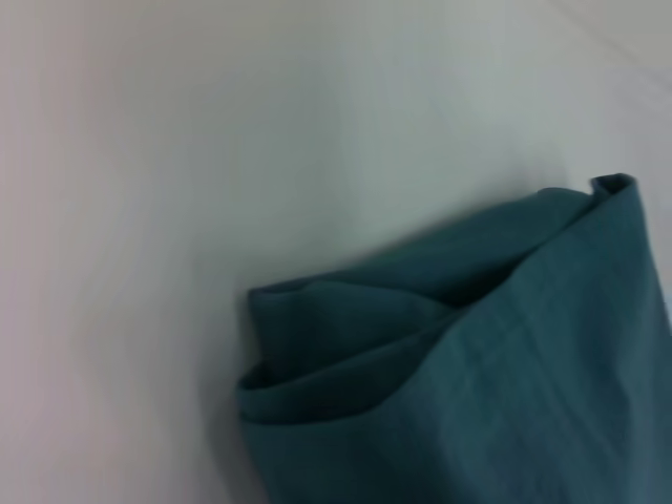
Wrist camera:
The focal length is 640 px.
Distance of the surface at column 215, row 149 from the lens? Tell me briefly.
Approximately 8.6 inches.
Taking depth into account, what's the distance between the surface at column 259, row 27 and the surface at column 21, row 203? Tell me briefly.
Around 4.6 inches, point to point.
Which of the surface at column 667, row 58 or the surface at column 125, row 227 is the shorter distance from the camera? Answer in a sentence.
It's the surface at column 125, row 227.
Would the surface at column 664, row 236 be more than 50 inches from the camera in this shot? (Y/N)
N
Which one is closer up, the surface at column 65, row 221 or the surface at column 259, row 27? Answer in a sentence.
It's the surface at column 65, row 221.
